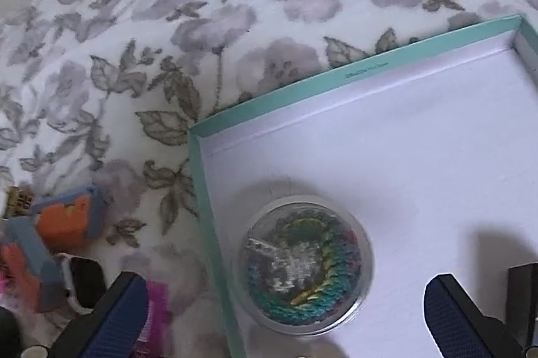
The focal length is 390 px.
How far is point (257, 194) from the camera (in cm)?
23.1
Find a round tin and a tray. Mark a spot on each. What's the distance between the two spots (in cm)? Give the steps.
Round tin: pixel (306, 266), depth: about 18.2 cm
Tray: pixel (215, 229), depth: about 21.4 cm
Offset in the image plane: about 5.1 cm
Depth offset = 21.4 - 18.2 = 3.2 cm
Straight-line distance = sqrt(offset in the image plane^2 + depth offset^2) = sqrt(5.1^2 + 3.2^2) = 6.0 cm
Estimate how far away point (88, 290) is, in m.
0.22
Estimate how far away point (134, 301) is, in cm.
9.8
